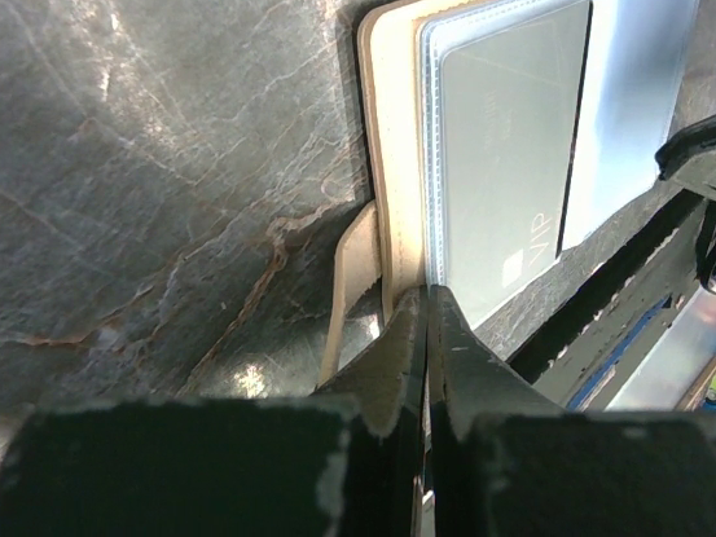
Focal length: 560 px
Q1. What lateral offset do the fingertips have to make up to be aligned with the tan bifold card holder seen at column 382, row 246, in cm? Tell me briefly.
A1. 1.0cm to the left, roughly.

